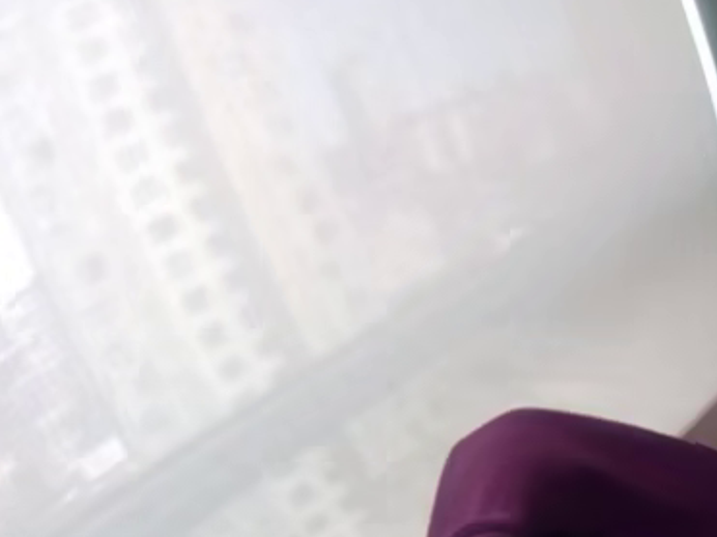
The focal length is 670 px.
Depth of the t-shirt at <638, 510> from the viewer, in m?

The camera is 0.100 m from the t-shirt at <638, 510>.

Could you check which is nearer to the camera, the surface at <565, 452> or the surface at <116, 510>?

It looks like the surface at <565, 452> is nearer.

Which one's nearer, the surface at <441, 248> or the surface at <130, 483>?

The surface at <130, 483> is closest.

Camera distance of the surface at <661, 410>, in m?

Maybe 0.860 m.

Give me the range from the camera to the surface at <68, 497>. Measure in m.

Maybe 0.585 m.

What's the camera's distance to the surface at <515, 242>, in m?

Close to 0.765 m.

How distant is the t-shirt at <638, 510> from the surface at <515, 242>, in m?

They're about 0.683 m apart.

